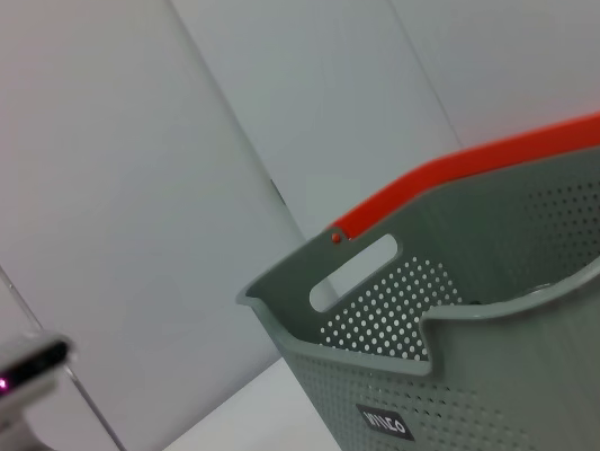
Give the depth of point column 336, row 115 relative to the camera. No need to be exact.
It's about 0.82 meters away.

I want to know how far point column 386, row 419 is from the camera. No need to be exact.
Roughly 0.45 meters from the viewpoint.

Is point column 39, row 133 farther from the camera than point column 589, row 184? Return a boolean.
True

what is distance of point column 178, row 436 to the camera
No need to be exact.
Looks like 0.95 meters.

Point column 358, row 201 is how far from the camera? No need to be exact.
It's about 0.87 meters away.

